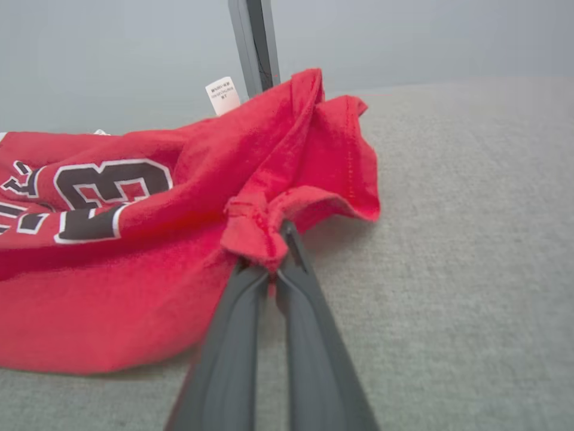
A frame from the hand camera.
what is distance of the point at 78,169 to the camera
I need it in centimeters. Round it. 18 centimeters
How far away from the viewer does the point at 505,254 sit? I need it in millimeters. 143 millimeters
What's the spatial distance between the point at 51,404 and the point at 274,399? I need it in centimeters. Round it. 10 centimeters
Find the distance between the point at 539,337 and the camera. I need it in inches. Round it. 5 inches
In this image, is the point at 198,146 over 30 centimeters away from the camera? no
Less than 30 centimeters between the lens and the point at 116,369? yes
